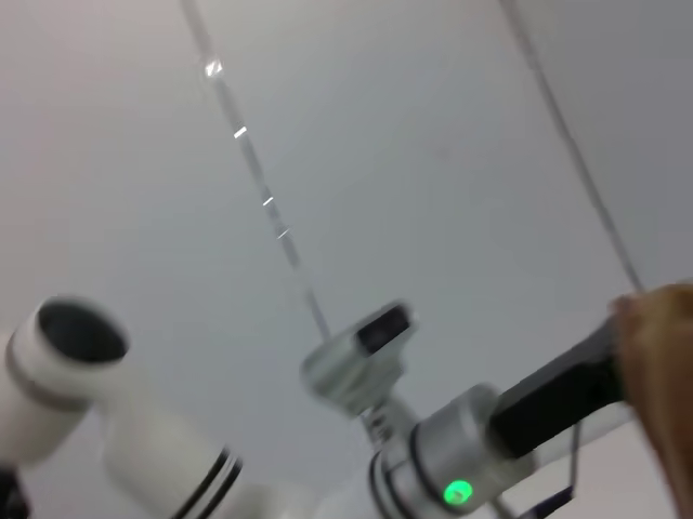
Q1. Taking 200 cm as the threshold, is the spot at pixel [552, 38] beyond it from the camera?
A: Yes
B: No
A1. B

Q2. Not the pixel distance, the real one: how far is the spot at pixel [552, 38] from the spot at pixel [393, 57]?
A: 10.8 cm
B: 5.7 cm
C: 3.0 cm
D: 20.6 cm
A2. D

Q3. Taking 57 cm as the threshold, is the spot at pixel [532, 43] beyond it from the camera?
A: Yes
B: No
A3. A

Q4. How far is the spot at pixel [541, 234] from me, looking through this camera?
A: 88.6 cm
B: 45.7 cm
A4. A

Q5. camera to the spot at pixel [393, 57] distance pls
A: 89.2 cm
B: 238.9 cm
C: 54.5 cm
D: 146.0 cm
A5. A

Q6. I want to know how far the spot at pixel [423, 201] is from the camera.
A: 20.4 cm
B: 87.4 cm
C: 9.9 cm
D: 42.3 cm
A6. B

